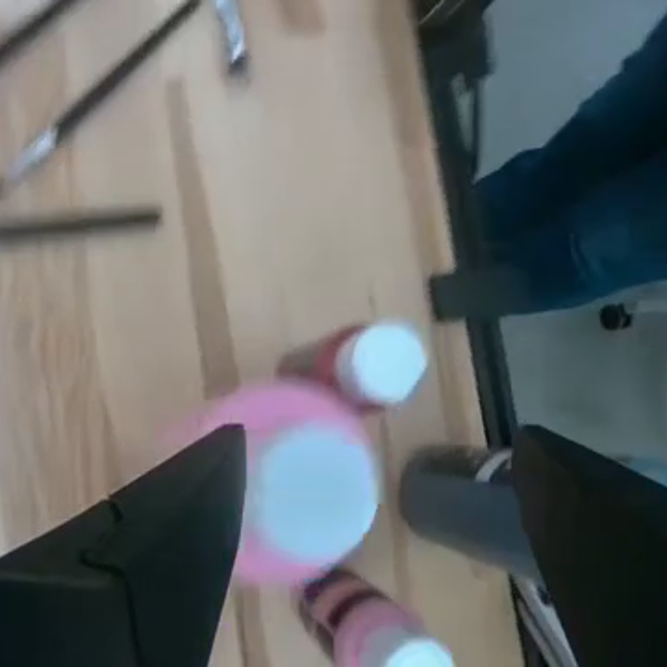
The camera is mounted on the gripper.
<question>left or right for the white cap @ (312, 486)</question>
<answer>left</answer>
